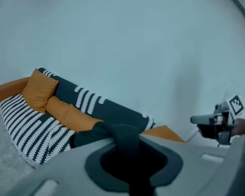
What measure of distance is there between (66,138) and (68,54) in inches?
29.05

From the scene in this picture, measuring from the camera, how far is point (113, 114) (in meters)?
0.633

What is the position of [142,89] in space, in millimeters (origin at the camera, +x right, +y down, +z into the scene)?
(157, -70, 583)

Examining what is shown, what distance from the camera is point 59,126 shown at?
0.518 m

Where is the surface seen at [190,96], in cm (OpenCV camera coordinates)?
(58.9, -1.1, 51.0)

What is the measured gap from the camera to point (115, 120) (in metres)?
0.631

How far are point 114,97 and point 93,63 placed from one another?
33.9cm

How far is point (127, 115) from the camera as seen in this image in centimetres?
63.2

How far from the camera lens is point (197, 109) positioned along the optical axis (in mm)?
523

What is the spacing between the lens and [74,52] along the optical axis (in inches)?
22.80

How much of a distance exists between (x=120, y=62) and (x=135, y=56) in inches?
4.91

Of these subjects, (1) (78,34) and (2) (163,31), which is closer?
(2) (163,31)

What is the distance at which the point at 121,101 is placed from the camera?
652mm

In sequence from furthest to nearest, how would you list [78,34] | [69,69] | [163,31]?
[69,69] > [78,34] > [163,31]

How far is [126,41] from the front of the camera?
48.5 cm

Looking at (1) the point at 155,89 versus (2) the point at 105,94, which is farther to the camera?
(2) the point at 105,94

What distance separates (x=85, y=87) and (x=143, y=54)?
580mm

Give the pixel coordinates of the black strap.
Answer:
(121,133)
